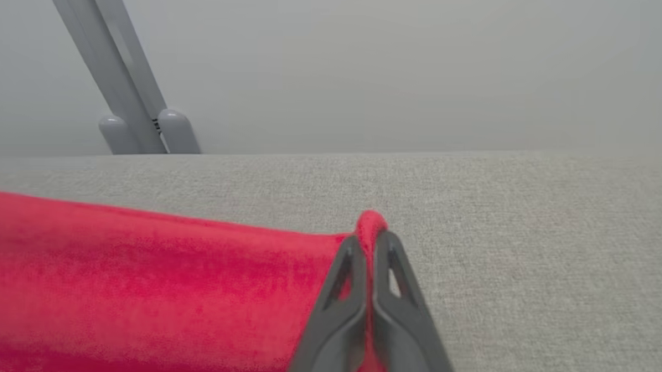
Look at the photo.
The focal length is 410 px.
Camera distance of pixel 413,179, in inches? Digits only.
9.3
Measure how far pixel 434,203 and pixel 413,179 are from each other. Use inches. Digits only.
0.9
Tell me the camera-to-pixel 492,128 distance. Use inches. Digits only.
19.2
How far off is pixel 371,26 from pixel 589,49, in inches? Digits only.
8.9
